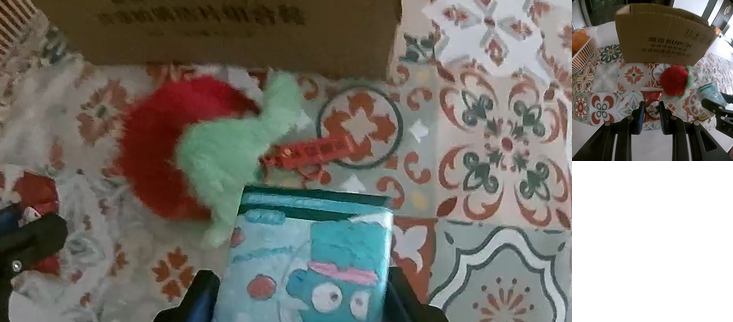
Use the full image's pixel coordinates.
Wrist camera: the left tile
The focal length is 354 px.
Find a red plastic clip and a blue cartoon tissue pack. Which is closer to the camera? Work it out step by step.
Red plastic clip: pixel (310, 152), depth ≈ 19.3 cm
Blue cartoon tissue pack: pixel (304, 306), depth ≈ 9.7 cm
Compare the depths: 9.7 < 19.3
Closer to the camera: blue cartoon tissue pack
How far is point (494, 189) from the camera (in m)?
0.18
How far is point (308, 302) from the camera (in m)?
0.10
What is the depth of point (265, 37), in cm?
18.2
